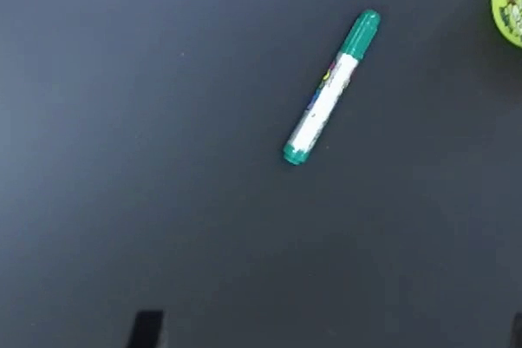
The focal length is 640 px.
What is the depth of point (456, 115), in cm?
49.2
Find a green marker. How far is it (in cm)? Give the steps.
Location: (331, 88)
Endpoints: (289, 162), (373, 11)
Span in the image = √((373 - 289)² + (162 - 11)²) = 173 px
Actual span ≈ 12.0 cm
Depth = focal length × actual span / span in the image = 640 × 12.0 / 173 = 44.4 cm
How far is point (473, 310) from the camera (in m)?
0.565
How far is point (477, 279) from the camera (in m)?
0.553
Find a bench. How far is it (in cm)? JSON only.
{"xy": [97, 161], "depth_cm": 49.3}
